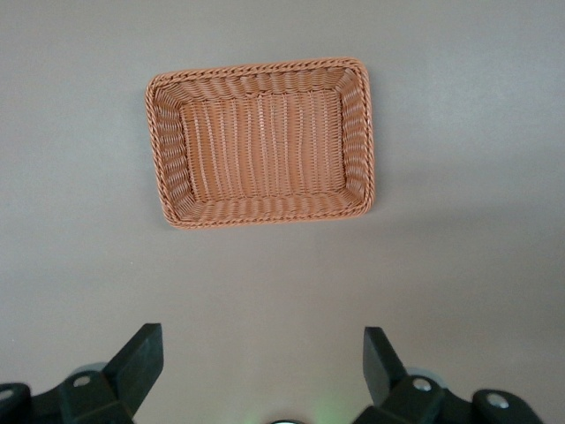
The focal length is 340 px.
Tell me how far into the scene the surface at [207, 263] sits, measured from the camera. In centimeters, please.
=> approx. 63.8 centimeters
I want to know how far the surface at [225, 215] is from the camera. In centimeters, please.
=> approx. 57.1 centimeters
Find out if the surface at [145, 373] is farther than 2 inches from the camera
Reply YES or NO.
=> YES
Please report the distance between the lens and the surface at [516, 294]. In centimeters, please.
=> approx. 63.7 centimeters
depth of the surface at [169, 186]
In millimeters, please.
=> approx. 561 millimeters
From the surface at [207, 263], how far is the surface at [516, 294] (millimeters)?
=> approx. 582 millimeters
